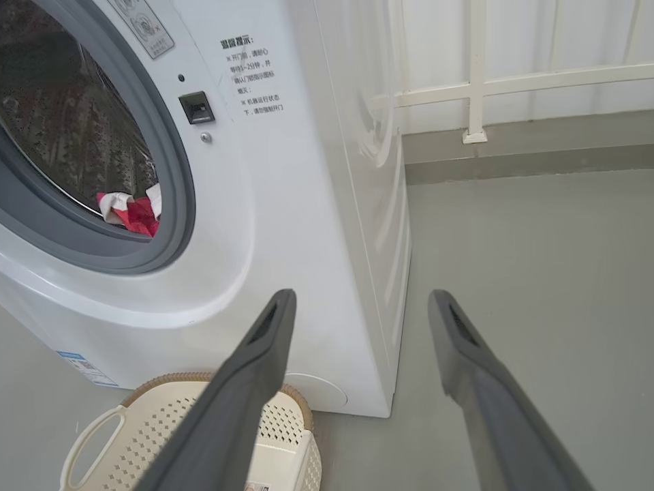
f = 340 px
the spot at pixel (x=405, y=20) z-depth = 957 mm
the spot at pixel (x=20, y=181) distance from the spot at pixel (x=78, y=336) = 247 mm
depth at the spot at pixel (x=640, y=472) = 357 mm
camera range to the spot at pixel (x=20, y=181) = 446 mm
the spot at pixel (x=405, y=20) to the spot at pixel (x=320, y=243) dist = 959 mm
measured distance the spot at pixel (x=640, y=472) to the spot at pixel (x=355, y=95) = 544 mm
